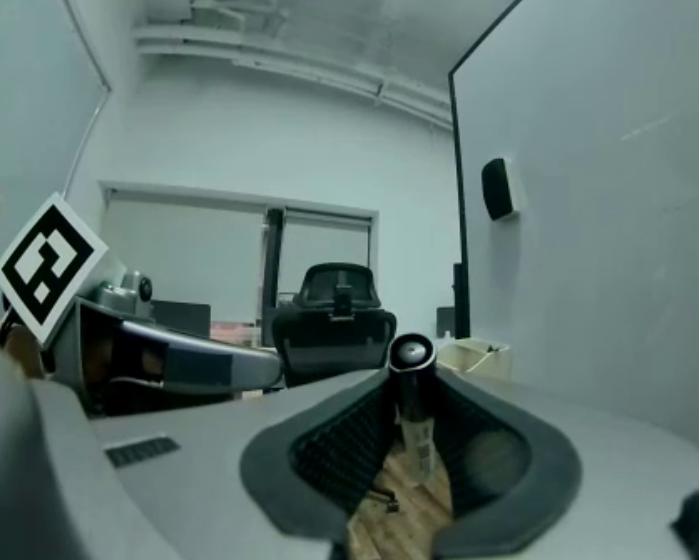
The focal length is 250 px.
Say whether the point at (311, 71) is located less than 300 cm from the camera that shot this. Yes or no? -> Yes.
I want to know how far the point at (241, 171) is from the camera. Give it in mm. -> Around 1816 mm.
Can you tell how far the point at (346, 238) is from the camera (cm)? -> It's about 214.9 cm away.
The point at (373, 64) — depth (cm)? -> Around 166.5 cm.
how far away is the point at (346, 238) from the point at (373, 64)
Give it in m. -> Just about 1.513 m.
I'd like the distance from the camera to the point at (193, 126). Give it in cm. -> Approximately 171.5 cm.
